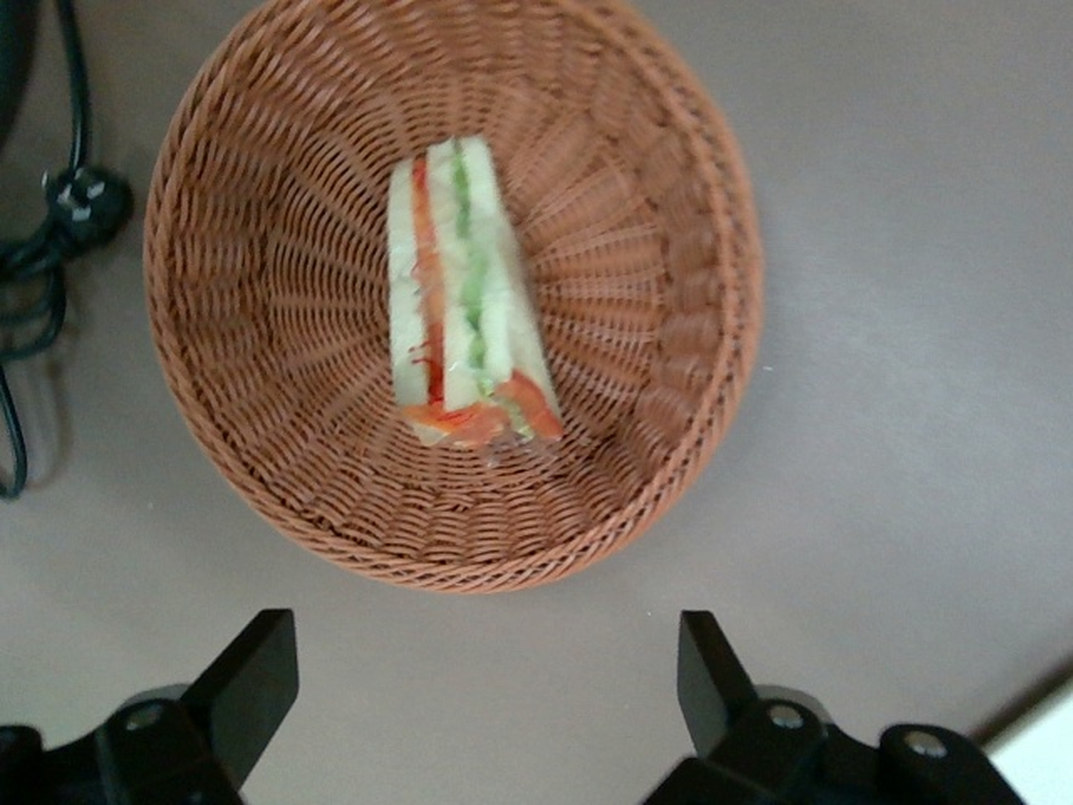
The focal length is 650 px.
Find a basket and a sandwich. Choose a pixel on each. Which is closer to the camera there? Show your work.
Basket: pixel (688, 220), depth ~ 29.4 cm
Sandwich: pixel (461, 302), depth ~ 24.7 cm
Compare the depths: 24.7 < 29.4
Answer: sandwich
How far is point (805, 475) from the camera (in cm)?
34.7
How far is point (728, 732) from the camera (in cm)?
10.1
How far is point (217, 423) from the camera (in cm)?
33.5
